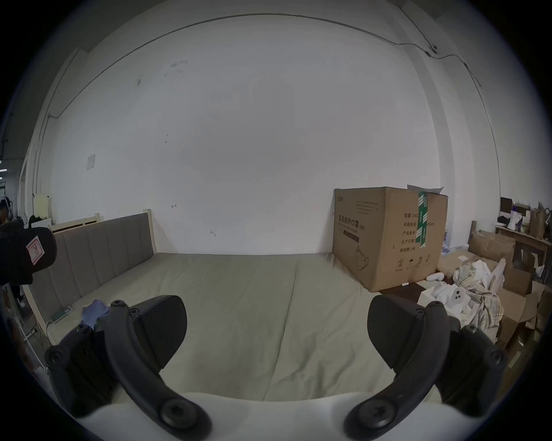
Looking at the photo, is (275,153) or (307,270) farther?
(275,153)

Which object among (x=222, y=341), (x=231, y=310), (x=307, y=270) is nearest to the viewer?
(x=222, y=341)

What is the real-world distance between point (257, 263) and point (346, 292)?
58.1cm

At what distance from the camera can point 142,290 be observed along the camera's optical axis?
0.599m

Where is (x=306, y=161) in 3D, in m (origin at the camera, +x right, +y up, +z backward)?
(0.219, 0.432, -1.127)

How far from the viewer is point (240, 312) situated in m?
0.558

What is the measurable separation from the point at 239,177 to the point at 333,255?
891mm

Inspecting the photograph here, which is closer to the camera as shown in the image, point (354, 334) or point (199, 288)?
point (354, 334)

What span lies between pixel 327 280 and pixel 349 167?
85.7 cm

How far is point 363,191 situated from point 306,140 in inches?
23.77

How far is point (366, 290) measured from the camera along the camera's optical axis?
66.6 cm

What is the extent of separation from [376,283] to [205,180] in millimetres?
1262

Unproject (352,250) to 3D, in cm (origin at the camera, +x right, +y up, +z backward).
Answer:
(45.1, -17.6, -87.9)

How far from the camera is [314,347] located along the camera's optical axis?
0.384 metres

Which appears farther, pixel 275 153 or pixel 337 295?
pixel 275 153

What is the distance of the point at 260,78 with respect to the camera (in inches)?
39.30

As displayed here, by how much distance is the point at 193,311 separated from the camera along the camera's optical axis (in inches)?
20.71

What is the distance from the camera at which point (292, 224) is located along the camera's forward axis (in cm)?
119.7

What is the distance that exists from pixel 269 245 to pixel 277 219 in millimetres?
204

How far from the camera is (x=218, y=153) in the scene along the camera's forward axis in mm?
1092

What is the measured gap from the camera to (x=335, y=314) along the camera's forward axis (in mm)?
527

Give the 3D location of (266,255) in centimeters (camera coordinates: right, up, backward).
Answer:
(-7.1, -25.8, -119.7)

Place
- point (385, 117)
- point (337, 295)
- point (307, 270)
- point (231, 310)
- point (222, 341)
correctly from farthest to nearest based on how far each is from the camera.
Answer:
point (385, 117) > point (307, 270) > point (337, 295) > point (231, 310) > point (222, 341)
